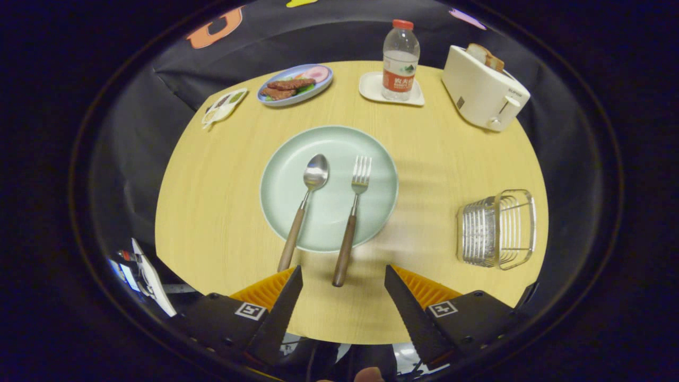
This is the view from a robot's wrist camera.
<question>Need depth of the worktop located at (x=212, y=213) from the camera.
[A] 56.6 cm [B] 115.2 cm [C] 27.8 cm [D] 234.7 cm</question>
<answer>[C]</answer>
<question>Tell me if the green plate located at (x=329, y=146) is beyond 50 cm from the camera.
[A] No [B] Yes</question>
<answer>[A]</answer>
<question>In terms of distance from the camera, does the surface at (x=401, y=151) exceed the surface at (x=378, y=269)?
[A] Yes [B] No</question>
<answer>[A]</answer>
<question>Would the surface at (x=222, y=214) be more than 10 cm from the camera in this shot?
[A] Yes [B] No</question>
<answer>[A]</answer>
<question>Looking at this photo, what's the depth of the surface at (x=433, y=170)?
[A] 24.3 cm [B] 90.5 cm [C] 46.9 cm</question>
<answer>[A]</answer>
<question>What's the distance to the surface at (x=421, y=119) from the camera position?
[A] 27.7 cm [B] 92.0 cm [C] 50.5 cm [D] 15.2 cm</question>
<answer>[A]</answer>
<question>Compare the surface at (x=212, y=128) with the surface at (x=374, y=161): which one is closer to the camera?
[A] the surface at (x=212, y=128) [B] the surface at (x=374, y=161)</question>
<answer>[B]</answer>
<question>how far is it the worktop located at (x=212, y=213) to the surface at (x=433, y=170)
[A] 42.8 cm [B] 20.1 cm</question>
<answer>[A]</answer>
